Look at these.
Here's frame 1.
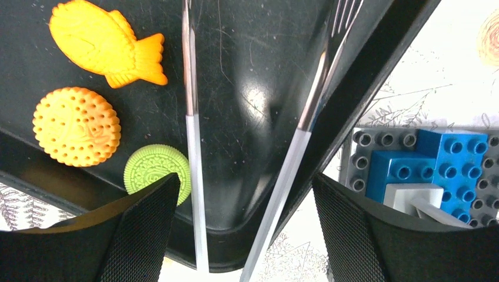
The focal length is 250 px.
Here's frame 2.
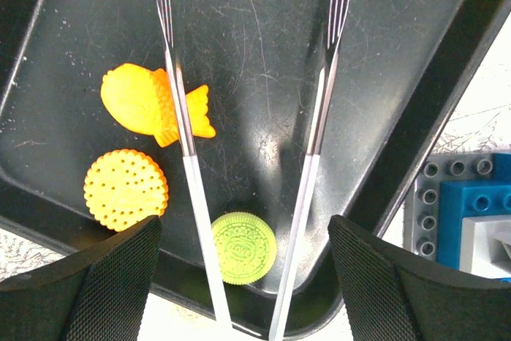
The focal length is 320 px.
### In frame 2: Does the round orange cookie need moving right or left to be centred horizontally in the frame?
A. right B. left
A

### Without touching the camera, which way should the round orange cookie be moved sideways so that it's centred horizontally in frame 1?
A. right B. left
A

